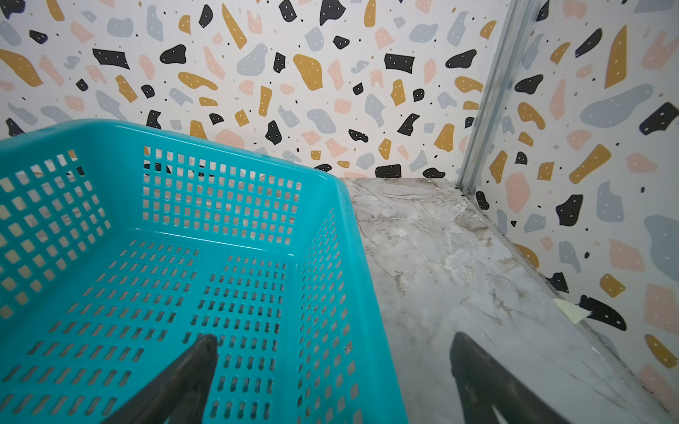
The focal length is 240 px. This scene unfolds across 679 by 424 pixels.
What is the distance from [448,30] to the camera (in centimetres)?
39.2

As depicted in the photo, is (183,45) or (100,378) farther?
(183,45)

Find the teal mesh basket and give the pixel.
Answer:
(220, 205)

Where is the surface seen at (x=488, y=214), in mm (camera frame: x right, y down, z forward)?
(304, 8, 467)

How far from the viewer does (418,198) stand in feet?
1.413

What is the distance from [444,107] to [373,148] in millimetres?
148

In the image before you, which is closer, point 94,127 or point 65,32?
point 94,127

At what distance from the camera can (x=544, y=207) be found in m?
0.348

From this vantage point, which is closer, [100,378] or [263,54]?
[100,378]

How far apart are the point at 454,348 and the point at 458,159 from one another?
1.593 feet

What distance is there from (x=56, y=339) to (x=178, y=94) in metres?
0.409

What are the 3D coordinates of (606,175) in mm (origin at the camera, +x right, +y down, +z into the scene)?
(314, -38, 272)

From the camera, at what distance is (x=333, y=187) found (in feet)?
0.814

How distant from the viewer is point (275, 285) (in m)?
0.260

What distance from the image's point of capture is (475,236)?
0.343 metres

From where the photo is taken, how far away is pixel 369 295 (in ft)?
0.436

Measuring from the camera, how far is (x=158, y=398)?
2.51 inches

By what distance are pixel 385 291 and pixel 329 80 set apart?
0.351 metres
